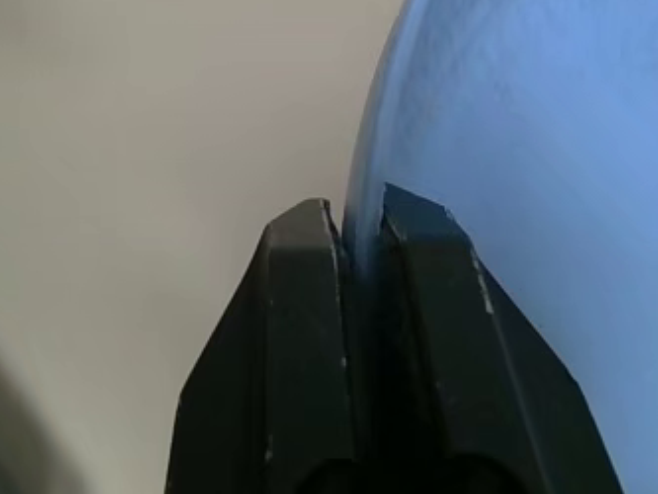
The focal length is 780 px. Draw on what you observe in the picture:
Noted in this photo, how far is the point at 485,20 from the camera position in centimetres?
12.9

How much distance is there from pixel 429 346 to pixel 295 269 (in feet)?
0.049

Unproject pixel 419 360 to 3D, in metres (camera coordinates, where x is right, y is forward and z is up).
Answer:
(0.008, 0.068, -0.009)

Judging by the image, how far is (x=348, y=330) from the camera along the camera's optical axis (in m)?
0.071

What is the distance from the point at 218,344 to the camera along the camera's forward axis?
0.071 m

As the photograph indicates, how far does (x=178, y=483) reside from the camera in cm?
6.2

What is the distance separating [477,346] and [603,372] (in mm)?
73

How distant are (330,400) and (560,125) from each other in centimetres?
9.1

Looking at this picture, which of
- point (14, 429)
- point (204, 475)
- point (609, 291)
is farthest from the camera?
point (14, 429)

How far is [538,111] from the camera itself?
0.136m

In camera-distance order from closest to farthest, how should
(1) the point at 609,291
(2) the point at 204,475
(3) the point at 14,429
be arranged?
(2) the point at 204,475
(1) the point at 609,291
(3) the point at 14,429

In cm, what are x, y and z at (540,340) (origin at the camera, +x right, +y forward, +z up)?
(1.9, 7.2, -0.8)

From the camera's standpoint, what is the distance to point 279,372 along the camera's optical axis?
0.216ft

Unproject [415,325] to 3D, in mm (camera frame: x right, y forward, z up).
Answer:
(7, 70, -7)

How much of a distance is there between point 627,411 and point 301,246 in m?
0.081

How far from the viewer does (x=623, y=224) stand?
14.4cm

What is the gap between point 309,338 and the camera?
0.068 metres

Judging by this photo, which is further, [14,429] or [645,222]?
[14,429]

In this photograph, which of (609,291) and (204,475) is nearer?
(204,475)

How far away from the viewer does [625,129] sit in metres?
0.148
